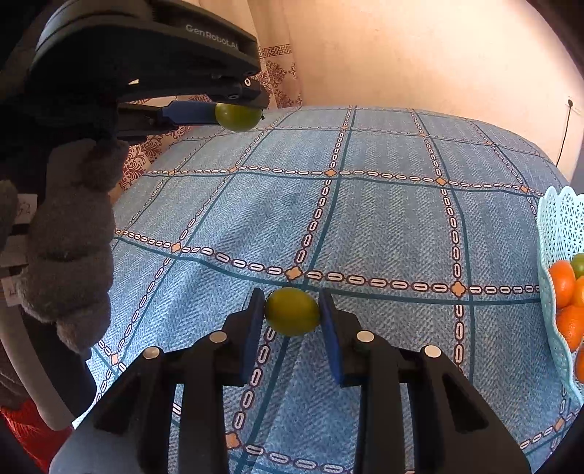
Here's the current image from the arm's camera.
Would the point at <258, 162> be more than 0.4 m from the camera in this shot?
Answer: No.
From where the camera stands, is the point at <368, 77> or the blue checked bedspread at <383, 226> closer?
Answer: The blue checked bedspread at <383, 226>.
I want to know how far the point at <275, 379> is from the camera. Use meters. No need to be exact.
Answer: Approx. 0.12 m.
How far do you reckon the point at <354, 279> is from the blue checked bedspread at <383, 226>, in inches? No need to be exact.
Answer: Approx. 2 in.
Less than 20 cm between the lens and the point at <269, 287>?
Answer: Yes.
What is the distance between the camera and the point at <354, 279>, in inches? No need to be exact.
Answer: Approx. 6 in.
